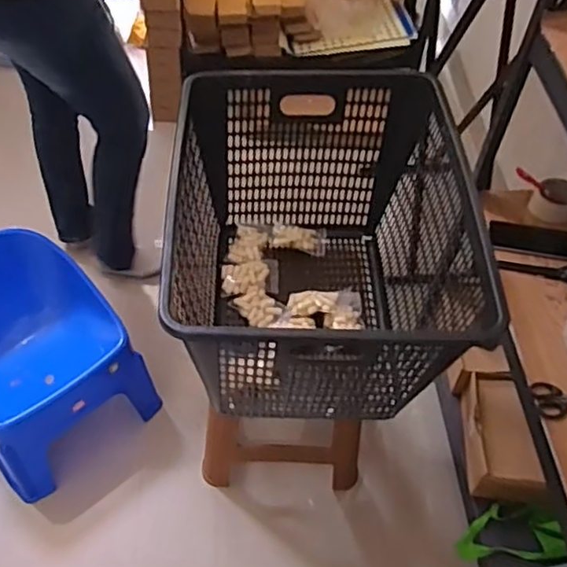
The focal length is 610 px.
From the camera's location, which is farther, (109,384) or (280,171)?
(109,384)

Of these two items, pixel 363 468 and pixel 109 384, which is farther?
pixel 363 468

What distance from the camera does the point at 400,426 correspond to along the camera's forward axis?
1620 millimetres

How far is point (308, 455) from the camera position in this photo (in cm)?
138.3

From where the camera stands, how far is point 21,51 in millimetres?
1428

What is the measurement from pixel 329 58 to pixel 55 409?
1996 millimetres

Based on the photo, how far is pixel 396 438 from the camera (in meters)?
1.601

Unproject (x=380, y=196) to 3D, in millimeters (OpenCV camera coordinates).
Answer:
(184, -164, 1273)

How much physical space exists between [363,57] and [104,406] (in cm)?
195.0

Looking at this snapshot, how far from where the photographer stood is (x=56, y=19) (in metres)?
1.390

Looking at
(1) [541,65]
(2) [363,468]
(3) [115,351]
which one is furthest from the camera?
(2) [363,468]

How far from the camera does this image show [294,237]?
127.9 centimetres

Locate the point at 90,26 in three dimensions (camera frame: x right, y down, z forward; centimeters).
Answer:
(-44.0, -56.8, 142.3)

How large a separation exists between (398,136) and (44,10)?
0.812 metres

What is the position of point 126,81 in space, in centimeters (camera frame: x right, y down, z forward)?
(-39.0, -48.2, 153.0)

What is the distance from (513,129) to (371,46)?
1.140 meters

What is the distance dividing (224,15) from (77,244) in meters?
1.163

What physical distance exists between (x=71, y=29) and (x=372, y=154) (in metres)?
0.740

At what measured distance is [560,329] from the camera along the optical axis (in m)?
1.159

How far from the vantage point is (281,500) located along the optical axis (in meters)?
1.451

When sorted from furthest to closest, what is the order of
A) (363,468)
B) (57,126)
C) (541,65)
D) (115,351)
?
(57,126), (363,468), (115,351), (541,65)

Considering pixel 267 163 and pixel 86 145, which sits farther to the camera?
pixel 86 145

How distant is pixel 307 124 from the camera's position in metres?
1.199
